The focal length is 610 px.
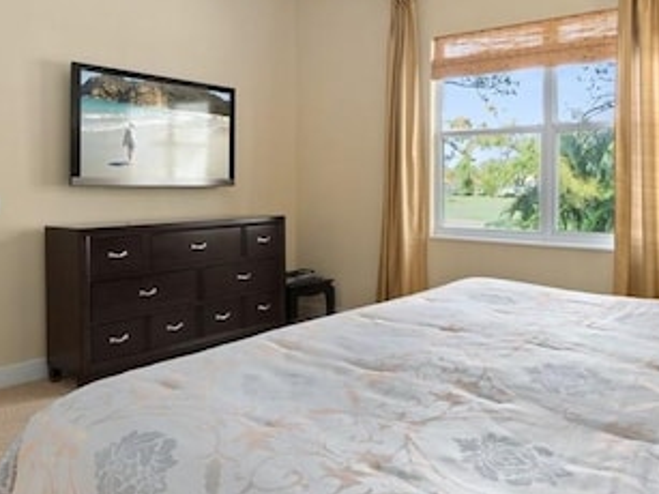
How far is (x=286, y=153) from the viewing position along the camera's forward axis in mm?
5226

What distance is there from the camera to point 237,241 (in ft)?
14.0

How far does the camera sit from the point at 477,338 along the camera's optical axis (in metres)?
1.80

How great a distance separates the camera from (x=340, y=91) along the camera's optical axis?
4.90m

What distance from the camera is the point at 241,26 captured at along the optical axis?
478 cm

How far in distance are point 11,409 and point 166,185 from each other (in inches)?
65.8

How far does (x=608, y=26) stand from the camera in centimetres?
345

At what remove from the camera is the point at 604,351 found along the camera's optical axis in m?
1.64

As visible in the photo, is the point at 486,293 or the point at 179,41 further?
the point at 179,41

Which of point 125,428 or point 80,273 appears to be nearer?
point 125,428

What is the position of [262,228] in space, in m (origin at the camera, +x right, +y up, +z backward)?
(-0.46, 0.15, -4.43)

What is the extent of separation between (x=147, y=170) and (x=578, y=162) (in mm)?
2881

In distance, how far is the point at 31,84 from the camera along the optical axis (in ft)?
12.2

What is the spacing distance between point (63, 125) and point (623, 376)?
3568mm

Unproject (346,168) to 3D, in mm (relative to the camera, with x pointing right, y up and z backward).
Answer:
(153, 651, -4919)

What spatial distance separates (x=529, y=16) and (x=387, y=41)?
1123mm

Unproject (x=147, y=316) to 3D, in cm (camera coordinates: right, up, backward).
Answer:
(-109, -40, -382)

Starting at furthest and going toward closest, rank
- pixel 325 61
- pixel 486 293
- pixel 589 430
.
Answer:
pixel 325 61 → pixel 486 293 → pixel 589 430

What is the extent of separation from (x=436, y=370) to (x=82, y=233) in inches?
102

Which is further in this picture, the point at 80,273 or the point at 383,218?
the point at 383,218

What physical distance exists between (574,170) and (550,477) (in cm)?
321

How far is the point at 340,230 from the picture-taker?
5007 mm

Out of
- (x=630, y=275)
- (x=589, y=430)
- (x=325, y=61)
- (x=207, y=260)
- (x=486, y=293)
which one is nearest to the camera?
(x=589, y=430)
